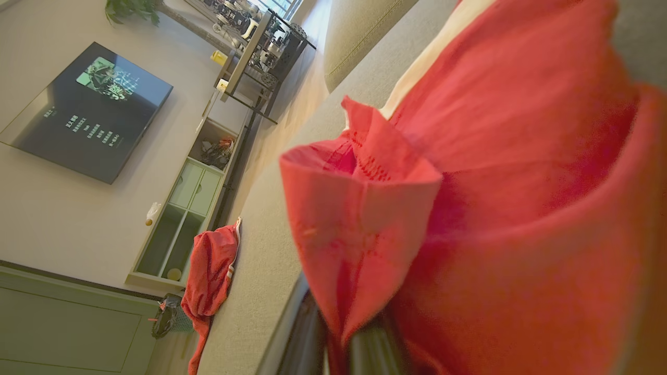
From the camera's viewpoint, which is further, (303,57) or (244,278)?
(303,57)

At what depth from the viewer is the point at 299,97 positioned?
6.135 ft

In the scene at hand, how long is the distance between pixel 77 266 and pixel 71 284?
0.12 metres

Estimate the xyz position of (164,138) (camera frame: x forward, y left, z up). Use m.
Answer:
(2.250, 1.479, 0.418)

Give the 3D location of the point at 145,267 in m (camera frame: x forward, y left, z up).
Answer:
(1.836, 1.359, -0.590)

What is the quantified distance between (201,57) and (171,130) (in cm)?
99.2

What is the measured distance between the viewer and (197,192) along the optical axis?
6.656 ft

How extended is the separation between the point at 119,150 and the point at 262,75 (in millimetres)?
1364

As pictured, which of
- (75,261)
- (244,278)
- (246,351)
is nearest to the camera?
(246,351)

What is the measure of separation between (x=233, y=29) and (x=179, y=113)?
2.988ft

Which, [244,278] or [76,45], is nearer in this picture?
[244,278]

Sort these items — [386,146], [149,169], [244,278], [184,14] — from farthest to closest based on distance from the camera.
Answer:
[184,14], [149,169], [244,278], [386,146]

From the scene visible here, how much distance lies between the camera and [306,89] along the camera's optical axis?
1815mm

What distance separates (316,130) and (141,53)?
2.91 meters

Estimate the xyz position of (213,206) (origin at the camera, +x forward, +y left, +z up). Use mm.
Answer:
(2057, 955, -165)

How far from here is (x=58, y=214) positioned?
5.440ft

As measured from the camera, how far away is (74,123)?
5.925 feet

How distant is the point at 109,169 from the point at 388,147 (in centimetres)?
241.7

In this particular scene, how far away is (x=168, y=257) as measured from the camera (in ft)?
6.34

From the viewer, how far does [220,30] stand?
7.548 ft

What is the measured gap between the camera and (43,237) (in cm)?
157.7

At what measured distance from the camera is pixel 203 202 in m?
2.04

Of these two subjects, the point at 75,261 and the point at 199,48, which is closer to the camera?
the point at 75,261
